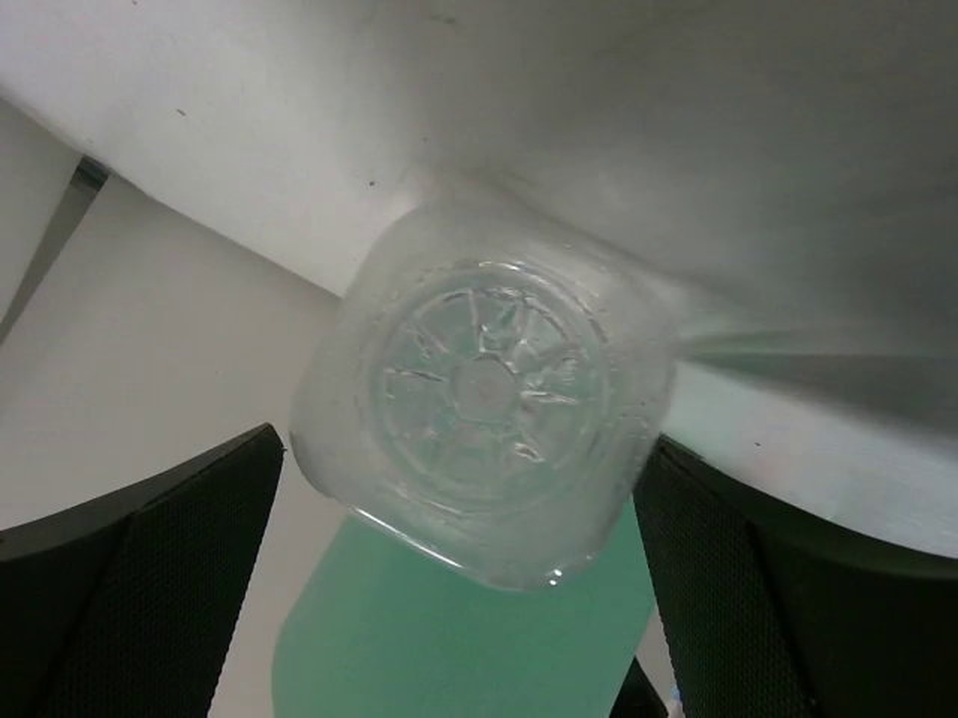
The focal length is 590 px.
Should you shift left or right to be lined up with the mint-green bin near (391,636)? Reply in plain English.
Left, judging by the image.
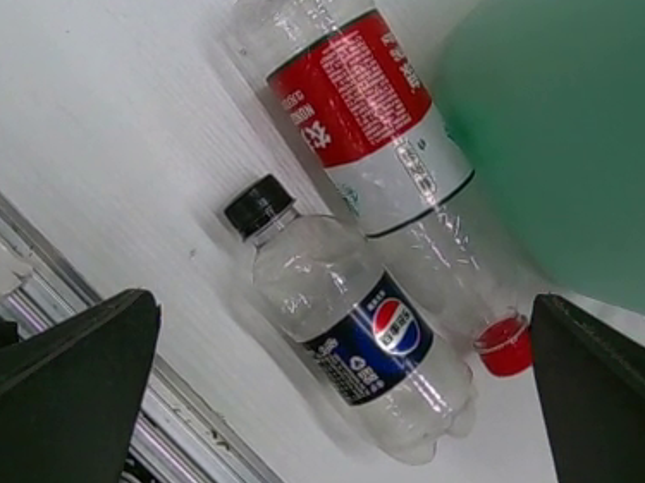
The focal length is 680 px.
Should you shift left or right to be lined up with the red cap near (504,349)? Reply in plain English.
Right, judging by the image.
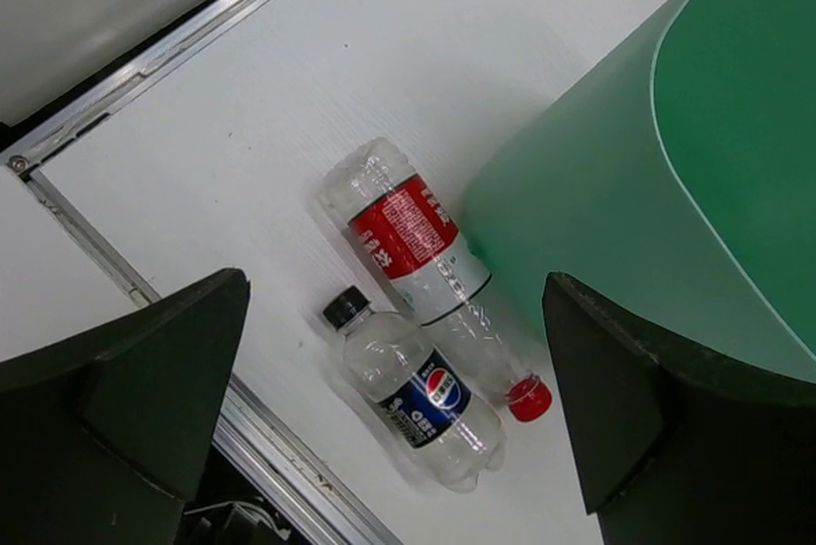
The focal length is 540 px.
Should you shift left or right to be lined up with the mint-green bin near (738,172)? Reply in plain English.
Right, judging by the image.
